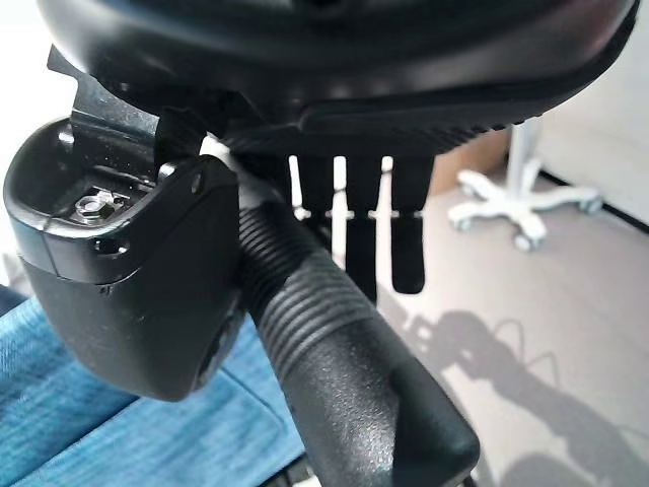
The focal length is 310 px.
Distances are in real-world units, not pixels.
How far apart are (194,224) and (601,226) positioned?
1129mm

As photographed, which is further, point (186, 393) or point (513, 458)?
point (513, 458)

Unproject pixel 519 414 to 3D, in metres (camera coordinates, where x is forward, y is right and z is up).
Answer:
(0.611, 0.391, -0.320)

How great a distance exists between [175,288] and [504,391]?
0.760 metres

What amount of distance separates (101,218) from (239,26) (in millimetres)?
39

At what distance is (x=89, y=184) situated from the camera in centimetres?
5.7

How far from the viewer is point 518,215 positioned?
3.015 feet

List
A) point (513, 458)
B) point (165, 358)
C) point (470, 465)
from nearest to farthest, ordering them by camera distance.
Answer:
point (470, 465) → point (165, 358) → point (513, 458)

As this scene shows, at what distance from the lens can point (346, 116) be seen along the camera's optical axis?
2.42 inches

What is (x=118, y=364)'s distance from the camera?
6.7cm

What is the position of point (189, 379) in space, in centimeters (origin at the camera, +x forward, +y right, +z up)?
(7.5, -3.3, -3.1)

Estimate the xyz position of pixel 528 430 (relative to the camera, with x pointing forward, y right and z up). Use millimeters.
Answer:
(594, 399, -343)

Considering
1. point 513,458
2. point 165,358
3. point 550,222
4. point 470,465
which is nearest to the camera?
point 470,465

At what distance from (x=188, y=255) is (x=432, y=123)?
0.059 metres

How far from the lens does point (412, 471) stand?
47 millimetres

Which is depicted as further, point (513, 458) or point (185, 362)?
point (513, 458)

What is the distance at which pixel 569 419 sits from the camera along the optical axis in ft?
1.931

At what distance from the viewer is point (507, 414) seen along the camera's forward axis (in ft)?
2.021

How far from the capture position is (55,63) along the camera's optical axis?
6.2 cm

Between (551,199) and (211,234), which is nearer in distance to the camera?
(211,234)

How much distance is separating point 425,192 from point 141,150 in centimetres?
10.4

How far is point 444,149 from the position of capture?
0.082 m

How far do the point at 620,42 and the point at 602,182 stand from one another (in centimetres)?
114.7
